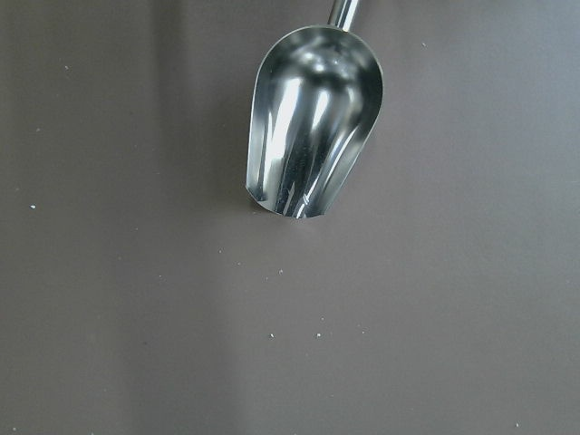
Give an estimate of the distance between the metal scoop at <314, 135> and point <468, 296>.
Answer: Approximately 0.191 m.
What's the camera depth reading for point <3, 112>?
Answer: Approximately 0.345 m.
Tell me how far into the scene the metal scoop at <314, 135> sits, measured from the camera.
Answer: Approximately 0.331 m.
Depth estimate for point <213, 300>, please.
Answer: Approximately 0.352 m.
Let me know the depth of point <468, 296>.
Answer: Approximately 0.359 m.
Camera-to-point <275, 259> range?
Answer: Approximately 0.353 m.
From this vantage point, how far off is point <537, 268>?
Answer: Approximately 0.360 m.
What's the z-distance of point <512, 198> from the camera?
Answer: Approximately 0.359 m.
